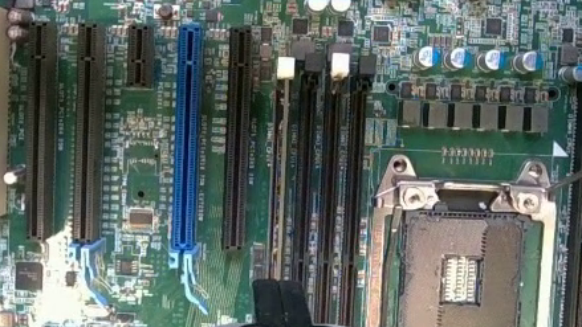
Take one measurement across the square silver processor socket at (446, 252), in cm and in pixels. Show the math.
True size ≈ 7.6 cm
Edge pixels: (371, 247), (553, 261)
Apparent size = √((553 − 371)² + (261 − 247)²) = 183 px
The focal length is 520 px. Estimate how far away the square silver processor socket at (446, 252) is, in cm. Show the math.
Depth = focal length × true size / apparent size = 520 × 7.6 / 183 = 21.6 cm
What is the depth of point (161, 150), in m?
0.219
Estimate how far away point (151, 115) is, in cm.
21.9
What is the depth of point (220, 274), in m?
0.220
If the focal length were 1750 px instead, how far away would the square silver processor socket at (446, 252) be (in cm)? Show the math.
Depth = focal length × true size / apparent size = 1750 × 7.6 / 183 = 72.7 cm
